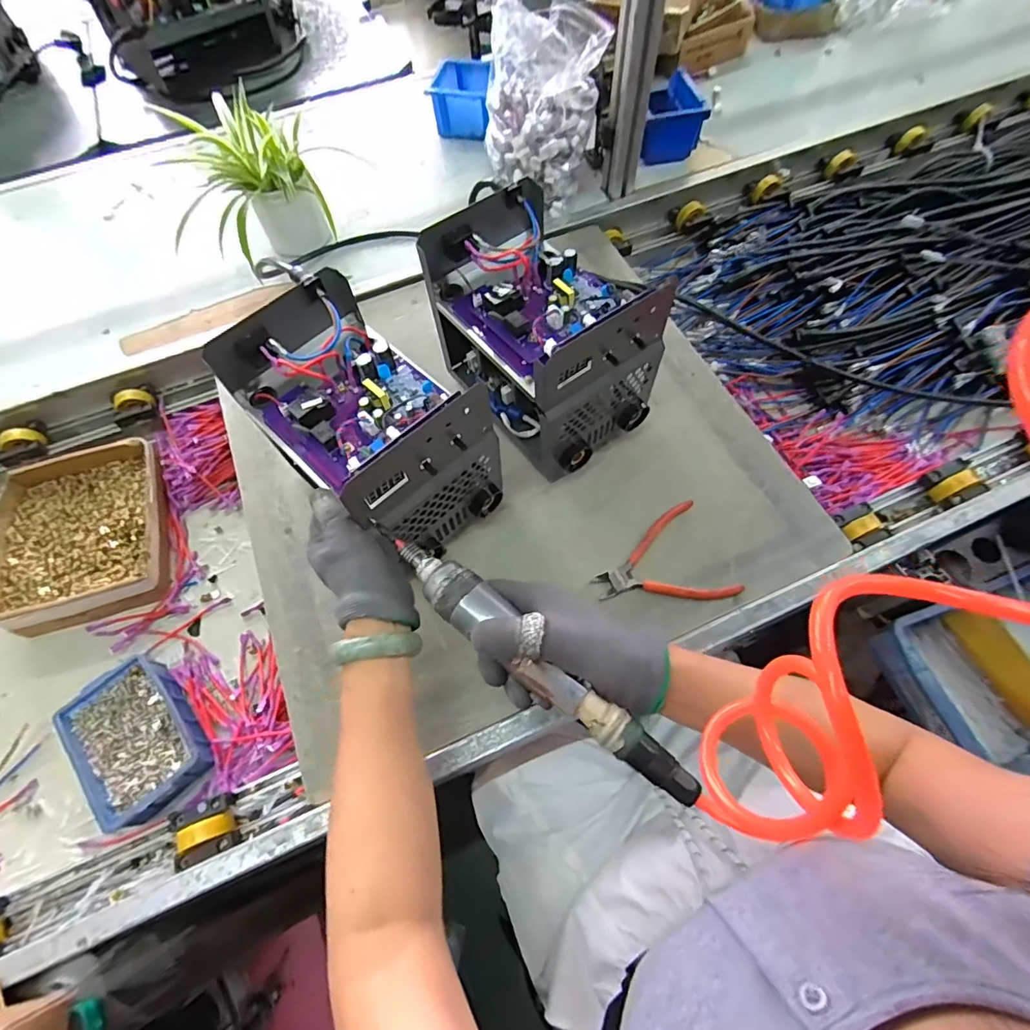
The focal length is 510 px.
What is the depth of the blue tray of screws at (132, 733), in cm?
53.7
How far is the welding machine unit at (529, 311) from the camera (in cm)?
55.7
